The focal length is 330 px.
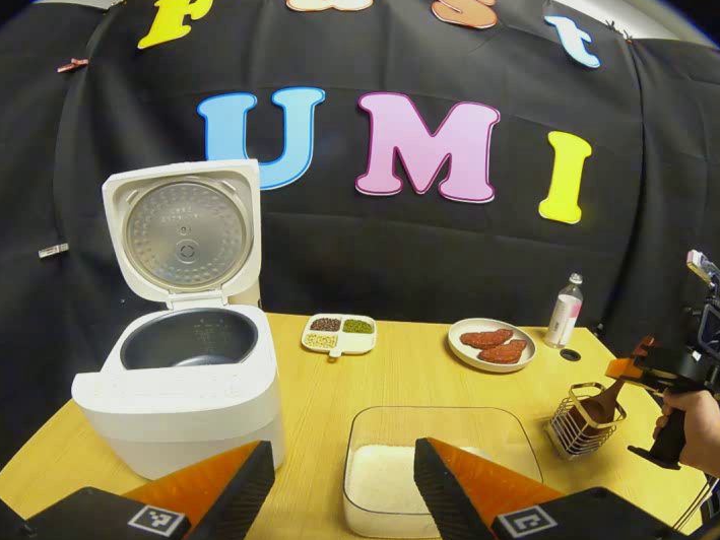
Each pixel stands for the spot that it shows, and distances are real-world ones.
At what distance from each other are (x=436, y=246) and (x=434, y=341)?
27.4 cm

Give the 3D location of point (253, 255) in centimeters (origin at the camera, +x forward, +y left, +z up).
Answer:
(50.1, 17.0, 2.9)

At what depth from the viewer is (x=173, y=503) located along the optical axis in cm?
6.7

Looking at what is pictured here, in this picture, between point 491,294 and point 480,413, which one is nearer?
point 480,413

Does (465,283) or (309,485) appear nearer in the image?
(309,485)

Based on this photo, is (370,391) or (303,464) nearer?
(303,464)

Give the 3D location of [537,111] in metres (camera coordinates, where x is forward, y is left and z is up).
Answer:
(0.691, -0.488, 0.504)

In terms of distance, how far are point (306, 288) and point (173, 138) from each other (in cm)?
61.3

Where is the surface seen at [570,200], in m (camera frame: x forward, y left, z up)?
(0.768, -0.598, 0.239)

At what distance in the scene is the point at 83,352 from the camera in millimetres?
732

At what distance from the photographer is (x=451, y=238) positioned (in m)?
0.808

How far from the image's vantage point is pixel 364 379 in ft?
1.880

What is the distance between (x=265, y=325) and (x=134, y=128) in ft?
2.577

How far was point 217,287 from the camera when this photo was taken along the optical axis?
50.7 cm

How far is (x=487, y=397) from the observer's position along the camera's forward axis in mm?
525

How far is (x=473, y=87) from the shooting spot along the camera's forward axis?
681 mm

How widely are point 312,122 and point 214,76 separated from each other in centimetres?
32.7

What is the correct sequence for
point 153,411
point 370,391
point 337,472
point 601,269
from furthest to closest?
point 601,269 > point 370,391 > point 337,472 > point 153,411

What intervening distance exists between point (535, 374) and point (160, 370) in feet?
2.235

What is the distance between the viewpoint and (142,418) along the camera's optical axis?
22.3 cm

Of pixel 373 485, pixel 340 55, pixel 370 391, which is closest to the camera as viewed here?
pixel 373 485

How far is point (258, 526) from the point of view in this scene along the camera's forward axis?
248 mm

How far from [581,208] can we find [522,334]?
465 millimetres
